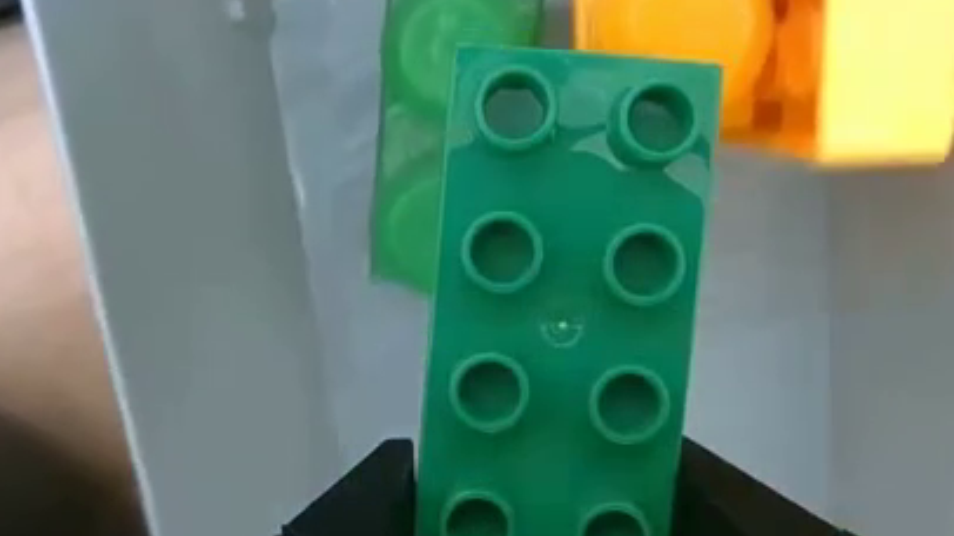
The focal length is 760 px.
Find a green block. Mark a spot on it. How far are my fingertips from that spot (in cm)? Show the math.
Where the fingertips would meet: pixel (532, 463), depth ≈ 11.0 cm
Green block: pixel (583, 130), depth ≈ 8.2 cm
Forward = object depth - fingertip depth = 8.2 - 11.0 = -2.8 cm
Right of the fingertips ≈ 0.3 cm
Down from the fingertips ≈ -4.0 cm
Straight-line distance = √(forward² + right² + down²) = √((-2.8)² + 0.3² + (-4.0)²) = 4.9 cm
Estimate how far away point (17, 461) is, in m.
0.186
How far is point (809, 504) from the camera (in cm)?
19.2
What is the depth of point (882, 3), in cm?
10.0
